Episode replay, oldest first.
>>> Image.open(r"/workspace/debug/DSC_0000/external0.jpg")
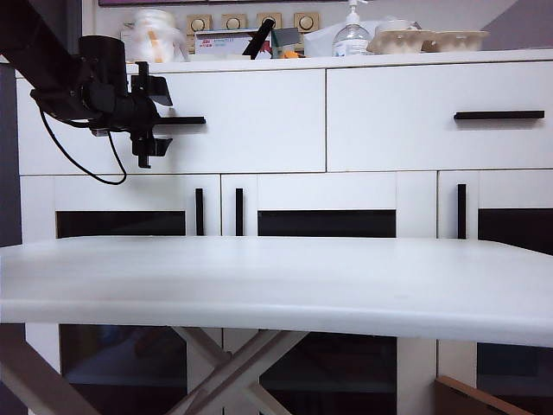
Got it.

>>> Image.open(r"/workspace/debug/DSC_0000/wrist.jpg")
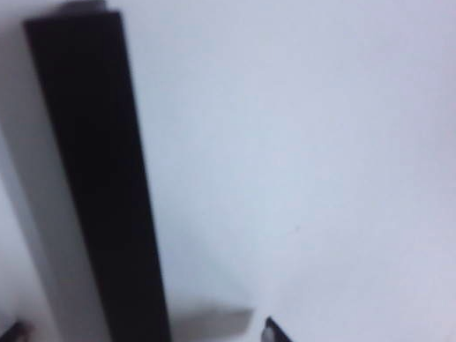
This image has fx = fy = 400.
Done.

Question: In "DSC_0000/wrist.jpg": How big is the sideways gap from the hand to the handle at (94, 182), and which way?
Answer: 0.9 cm to the left

